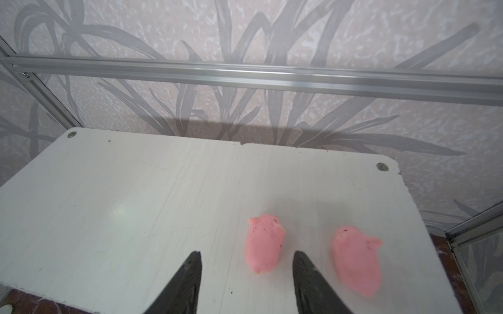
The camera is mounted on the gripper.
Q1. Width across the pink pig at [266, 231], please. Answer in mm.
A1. 30 mm.

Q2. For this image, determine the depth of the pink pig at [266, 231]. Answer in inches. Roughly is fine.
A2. 6 in.

